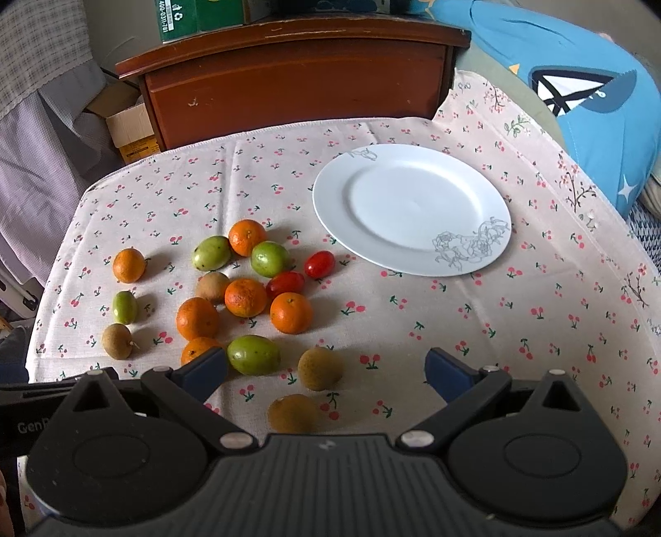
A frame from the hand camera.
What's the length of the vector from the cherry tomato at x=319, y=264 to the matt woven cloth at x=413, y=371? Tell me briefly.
4.2 inches
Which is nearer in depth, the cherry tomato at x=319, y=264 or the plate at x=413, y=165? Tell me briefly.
The cherry tomato, by the look of it.
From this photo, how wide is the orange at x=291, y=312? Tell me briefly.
Just about 1.2 inches.
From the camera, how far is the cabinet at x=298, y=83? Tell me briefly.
14.1 inches, roughly.
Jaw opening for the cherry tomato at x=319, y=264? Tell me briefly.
1.0 inches wide.
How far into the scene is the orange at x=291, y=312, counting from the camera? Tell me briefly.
It's about 8.1 inches away.
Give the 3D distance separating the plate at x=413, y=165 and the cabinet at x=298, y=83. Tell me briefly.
The distance is about 7.7 inches.
